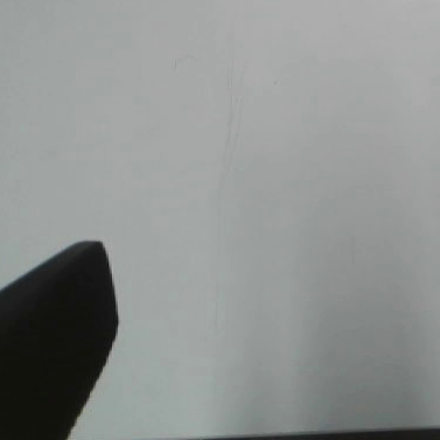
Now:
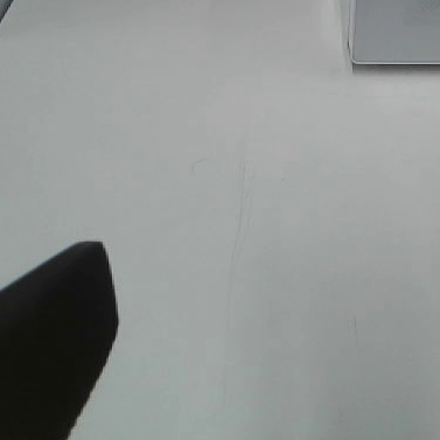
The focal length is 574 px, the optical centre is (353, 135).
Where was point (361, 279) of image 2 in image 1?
[360, 194]
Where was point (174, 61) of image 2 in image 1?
out of view
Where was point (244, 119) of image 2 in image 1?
[232, 10]
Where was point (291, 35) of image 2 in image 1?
out of view
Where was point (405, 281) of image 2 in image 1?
[407, 197]
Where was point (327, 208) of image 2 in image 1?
[324, 115]
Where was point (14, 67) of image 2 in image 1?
out of view
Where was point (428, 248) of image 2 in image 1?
[432, 161]
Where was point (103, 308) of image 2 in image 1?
on the gripper
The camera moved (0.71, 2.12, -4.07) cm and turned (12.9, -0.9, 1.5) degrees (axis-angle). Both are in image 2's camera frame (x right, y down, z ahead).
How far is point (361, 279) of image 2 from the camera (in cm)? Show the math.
Same point in image 1: (360, 194)
Lens distortion: small
Without the rotation = (360, 194) rotated by (-12.9, 0.9, -1.5) degrees = (373, 330)
Parallax in y = 330 − 279 = 51 px
Pixels from centre = 330 − 135 = 195 px
Depth = (focal length × move down − pixels from centre × move ahead) / parallax = (574 × 2.12 − 195 × (-4.07)) / 51 = (1216.88 − (-793.65)) / 51 = 2010.53 / 51 = 39.4 cm
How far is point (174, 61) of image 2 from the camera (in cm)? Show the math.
Same point in image 1: out of view, so can't triangulate
Depth by eye ≈ 54.0 cm
